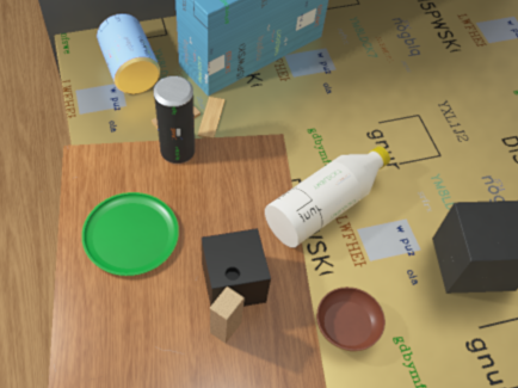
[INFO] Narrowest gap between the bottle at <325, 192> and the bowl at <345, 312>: 7.6 centimeters
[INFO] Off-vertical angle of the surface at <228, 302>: 89°
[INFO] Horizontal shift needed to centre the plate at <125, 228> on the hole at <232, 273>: 16.7 centimeters
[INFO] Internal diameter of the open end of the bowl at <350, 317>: 8.2 centimeters
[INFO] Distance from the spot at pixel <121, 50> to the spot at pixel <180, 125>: 19.1 centimeters
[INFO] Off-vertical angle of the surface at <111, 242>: 90°
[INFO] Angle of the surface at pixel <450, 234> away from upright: 0°
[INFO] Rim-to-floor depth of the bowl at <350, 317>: 1.8 centimeters
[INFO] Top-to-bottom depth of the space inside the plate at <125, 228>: 0.7 centimeters
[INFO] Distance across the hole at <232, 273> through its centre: 1.9 centimeters
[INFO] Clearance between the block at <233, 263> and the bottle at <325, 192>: 4.3 centimeters
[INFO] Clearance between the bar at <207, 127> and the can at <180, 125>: 1.6 centimeters
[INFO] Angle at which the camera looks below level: 56°
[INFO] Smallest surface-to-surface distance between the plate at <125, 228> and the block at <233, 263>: 4.1 centimeters
